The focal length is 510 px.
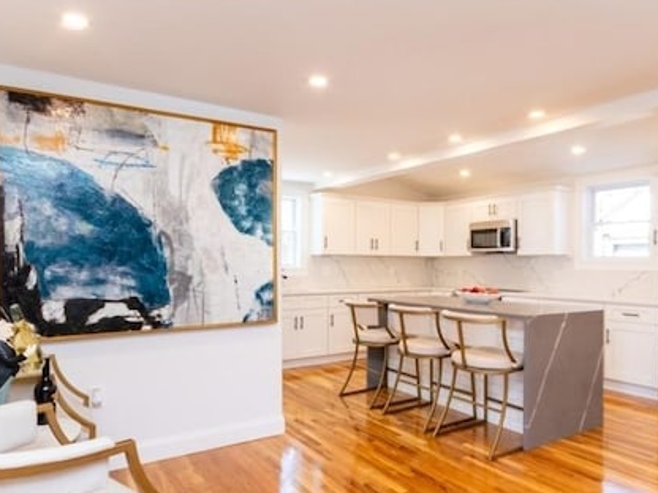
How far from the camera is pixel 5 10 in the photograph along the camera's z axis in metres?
2.35

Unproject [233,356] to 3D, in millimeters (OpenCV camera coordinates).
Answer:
(-678, 791, 3670)

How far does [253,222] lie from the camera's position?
12.2 ft

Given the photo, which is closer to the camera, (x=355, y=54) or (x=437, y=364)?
(x=355, y=54)

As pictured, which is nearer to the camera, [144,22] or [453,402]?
[144,22]

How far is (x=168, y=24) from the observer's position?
2.45m

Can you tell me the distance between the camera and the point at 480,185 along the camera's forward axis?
6.74m

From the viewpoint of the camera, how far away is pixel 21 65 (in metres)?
2.98

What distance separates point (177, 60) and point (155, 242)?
1.13 metres

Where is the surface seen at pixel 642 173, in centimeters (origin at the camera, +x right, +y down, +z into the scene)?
(313, -73, 493)

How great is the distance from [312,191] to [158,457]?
404cm

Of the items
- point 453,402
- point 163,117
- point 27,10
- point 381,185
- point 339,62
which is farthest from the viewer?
point 381,185

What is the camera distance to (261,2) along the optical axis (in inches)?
87.1

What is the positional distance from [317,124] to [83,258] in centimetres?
196

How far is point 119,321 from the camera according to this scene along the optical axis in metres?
3.21

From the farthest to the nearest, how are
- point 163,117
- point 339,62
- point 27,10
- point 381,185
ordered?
point 381,185, point 163,117, point 339,62, point 27,10

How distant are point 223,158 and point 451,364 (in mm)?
2330

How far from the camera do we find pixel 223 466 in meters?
3.21

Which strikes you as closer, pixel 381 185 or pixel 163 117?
pixel 163 117

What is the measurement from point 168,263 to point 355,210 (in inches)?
145

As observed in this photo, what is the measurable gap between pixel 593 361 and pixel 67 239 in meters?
3.77

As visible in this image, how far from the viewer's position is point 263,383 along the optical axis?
150 inches

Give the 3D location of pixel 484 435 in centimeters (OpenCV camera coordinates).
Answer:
(115, 139, 364)
